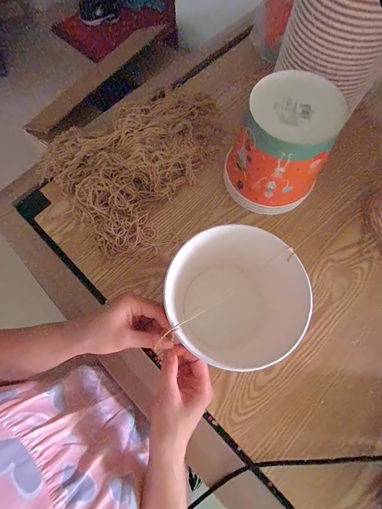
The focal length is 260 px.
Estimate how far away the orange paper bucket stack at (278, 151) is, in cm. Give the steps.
Endpoints: (315, 73), (247, 209)
True size ≈ 24.2 cm
Size in pixels = √((315 − 247)² + (209 − 73)²) = 152 px
Distance from the camera = focal length × true size ÷ size in pixels = 260 × 24.2 ÷ 152 = 41.4 cm
